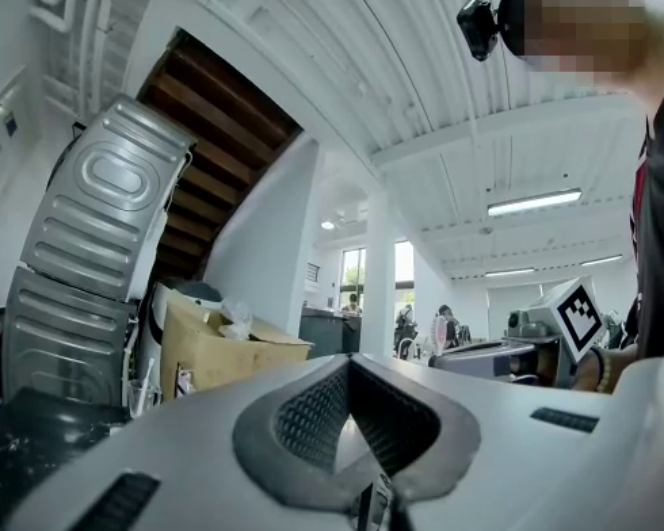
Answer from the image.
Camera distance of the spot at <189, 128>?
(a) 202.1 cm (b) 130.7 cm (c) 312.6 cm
(b) 130.7 cm
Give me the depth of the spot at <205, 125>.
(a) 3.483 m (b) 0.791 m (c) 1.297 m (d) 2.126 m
(c) 1.297 m
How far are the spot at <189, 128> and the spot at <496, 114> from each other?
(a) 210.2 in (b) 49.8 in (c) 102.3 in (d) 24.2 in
(c) 102.3 in
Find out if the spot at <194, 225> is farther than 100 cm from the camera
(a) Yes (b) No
(a) Yes
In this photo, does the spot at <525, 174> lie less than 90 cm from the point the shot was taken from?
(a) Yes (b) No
(b) No
